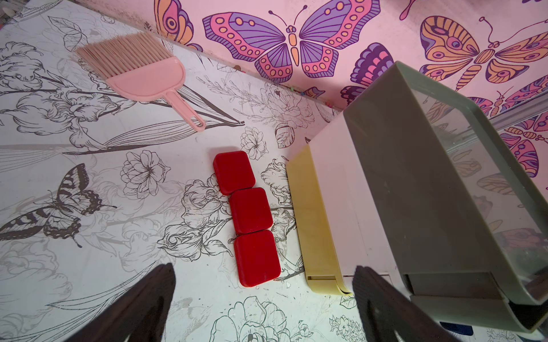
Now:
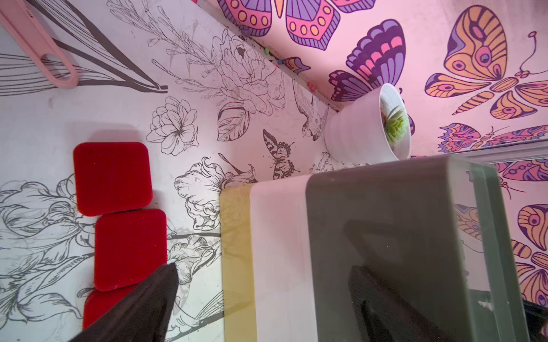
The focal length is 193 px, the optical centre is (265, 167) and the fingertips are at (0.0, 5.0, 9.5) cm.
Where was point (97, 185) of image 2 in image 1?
[228, 175]
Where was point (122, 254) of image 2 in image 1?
[248, 212]
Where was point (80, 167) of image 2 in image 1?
[218, 167]
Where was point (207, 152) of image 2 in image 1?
[274, 155]
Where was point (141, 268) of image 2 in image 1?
[260, 221]
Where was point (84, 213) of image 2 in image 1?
[224, 192]
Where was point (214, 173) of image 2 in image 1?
[282, 168]
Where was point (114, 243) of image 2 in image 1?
[243, 206]
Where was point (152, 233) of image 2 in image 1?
[261, 200]
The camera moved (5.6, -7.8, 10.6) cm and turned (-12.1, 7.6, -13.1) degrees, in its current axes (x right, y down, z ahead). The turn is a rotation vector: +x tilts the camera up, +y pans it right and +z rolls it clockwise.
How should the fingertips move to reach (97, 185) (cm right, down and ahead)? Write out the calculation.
Match in image 1: (228, 175)
Lens distortion: small
With the camera's turn undone = (228, 175) rotated by (12.1, -7.6, 13.1) degrees = (204, 122)
Disparity in x = 204 - 97 = 107 px
Pixels from centre = 204 - 265 = -61 px
Depth = (focal length * move right - pixels from centre * move ahead) / disparity = (193 * 5.6 - (-61) * 10.6) / 107 = (1080.8 - (-646.6)) / 107 = 1727.4 / 107 = 16.1 cm
Right of the camera = (x - centre x) * depth / focal length = (97 - 265) * 16.1 / 193 = -14.0 cm
Down from the camera = (y - centre y) * depth / focal length = (185 - 167) * 16.1 / 193 = 1.5 cm
From the fingertips = (right, down, depth) - fingertips = (-14.0, 1.5, 16.1) - (0.0, 5.0, 9.5) = (-14.0, -3.5, 6.6) cm
If I closed now, would that point be between the fingertips? no
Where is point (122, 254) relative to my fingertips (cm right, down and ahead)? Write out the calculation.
Match in image 1: (248, 212)
Lens distortion: small
With the camera's turn undone = (248, 212) rotated by (12.1, -7.6, 13.1) degrees = (217, 163)
Disparity in x = 217 - 122 = 95 px
Pixels from centre = 217 - 265 = -48 px
Depth = (focal length * move right - pixels from centre * move ahead) / disparity = (193 * 5.6 - (-48) * 10.6) / 95 = (1080.8 - (-508.8)) / 95 = 1589.6 / 95 = 16.7 cm
Right of the camera ≈ -12.3 cm
Down from the camera ≈ 7.0 cm
From the fingertips = (right, down, depth) - fingertips = (-12.3, 7.0, 16.7) - (0.0, 5.0, 9.5) = (-12.3, 2.0, 7.2) cm
If I closed now, would that point be between the fingertips? no
